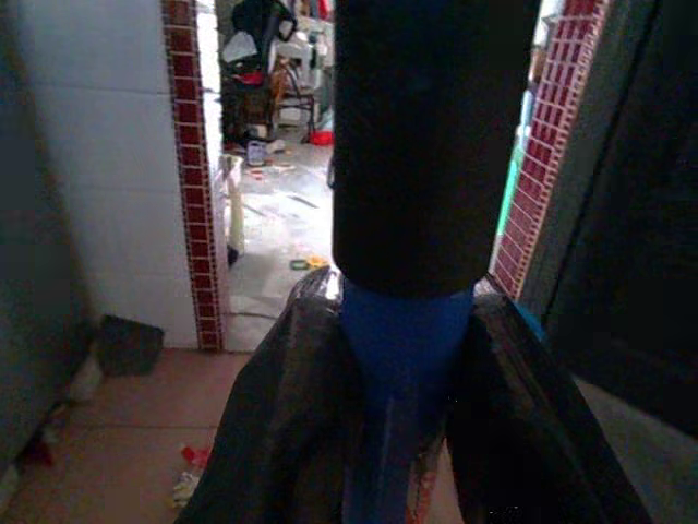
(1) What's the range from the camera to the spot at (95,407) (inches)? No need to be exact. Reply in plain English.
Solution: In camera coordinates, the spot at (95,407) has a depth of 41 inches.
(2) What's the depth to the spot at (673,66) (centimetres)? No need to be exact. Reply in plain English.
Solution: Measured from the camera, the spot at (673,66) is 93 centimetres away.
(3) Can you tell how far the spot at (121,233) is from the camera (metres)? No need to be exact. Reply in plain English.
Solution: The spot at (121,233) appears at a camera distance of 1.08 metres.
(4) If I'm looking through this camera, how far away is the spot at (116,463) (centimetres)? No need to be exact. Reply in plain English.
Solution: The spot at (116,463) appears at a camera distance of 93 centimetres.
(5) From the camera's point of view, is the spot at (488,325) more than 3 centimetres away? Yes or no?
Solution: yes
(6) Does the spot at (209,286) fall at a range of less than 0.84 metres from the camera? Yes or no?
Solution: no
